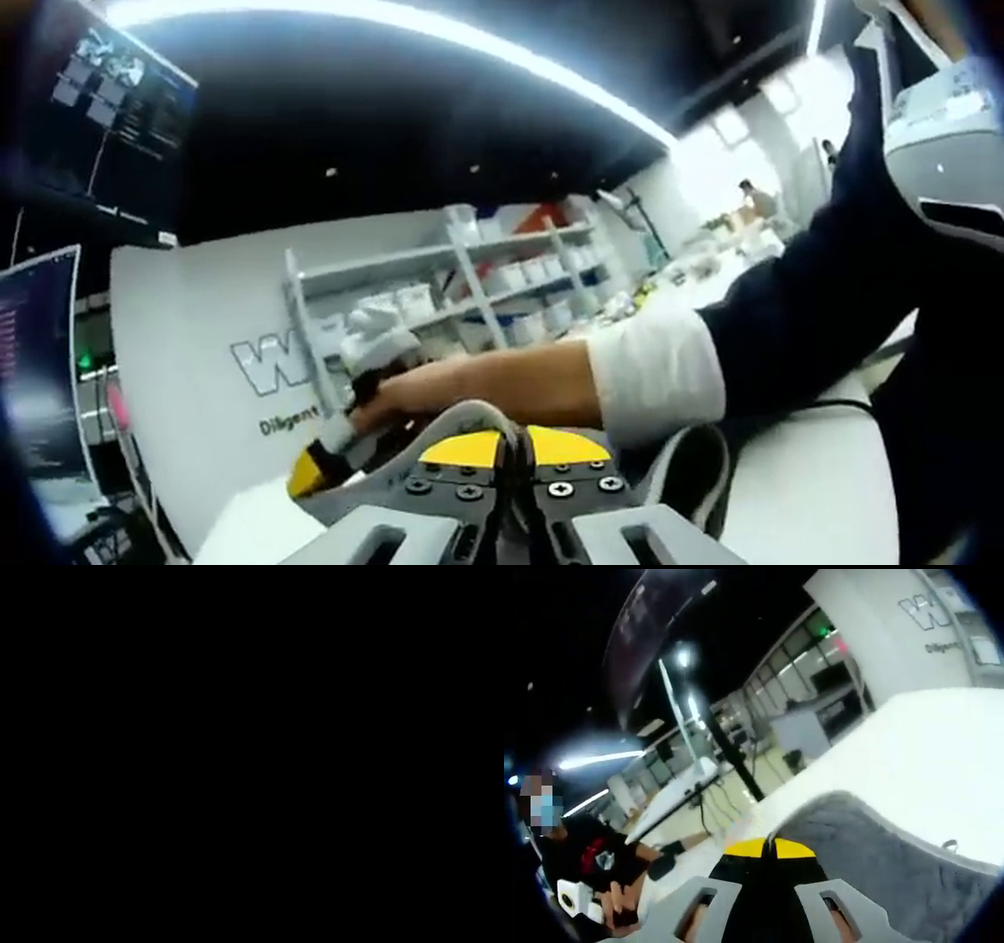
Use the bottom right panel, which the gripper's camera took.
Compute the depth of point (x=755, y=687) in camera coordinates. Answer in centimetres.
467.3 cm
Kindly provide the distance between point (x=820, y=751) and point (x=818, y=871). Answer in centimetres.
212.5 cm
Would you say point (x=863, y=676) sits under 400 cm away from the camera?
yes
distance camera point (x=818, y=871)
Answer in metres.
0.066 m
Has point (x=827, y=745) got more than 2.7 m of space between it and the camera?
no
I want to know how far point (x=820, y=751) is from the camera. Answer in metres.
2.060 m
